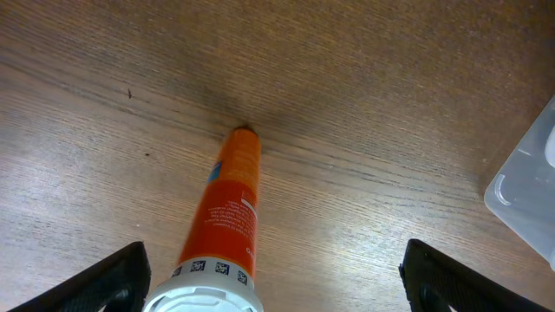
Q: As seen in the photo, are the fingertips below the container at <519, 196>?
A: yes
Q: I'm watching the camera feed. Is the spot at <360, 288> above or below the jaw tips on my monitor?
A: below
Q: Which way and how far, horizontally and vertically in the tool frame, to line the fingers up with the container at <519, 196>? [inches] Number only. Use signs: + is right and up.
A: 7.7, -2.2
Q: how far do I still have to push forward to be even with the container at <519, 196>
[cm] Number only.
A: 11.7
